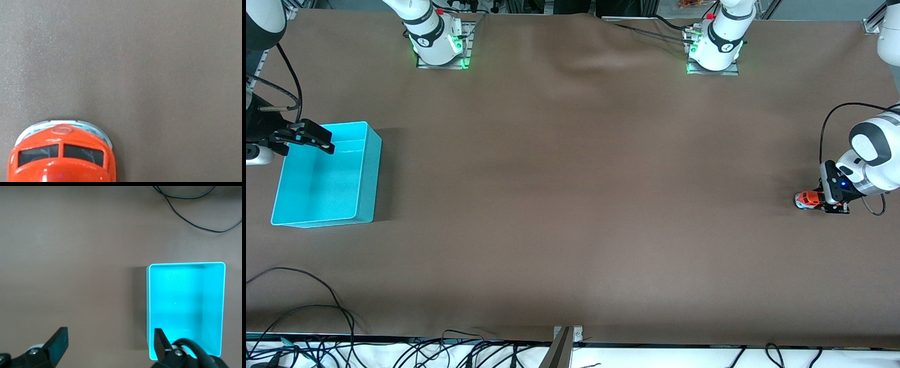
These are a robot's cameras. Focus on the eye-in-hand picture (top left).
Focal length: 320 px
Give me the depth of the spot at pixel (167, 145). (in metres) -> The spot at pixel (167, 145) sits about 0.177 metres away.
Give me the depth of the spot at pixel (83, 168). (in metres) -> The spot at pixel (83, 168) sits about 0.129 metres away.
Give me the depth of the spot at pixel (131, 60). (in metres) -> The spot at pixel (131, 60) sits about 0.176 metres away.
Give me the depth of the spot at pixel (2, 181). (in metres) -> The spot at pixel (2, 181) sits about 0.168 metres away.
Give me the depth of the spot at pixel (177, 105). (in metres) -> The spot at pixel (177, 105) sits about 0.178 metres away.
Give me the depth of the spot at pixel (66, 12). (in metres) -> The spot at pixel (66, 12) sits about 0.173 metres away.
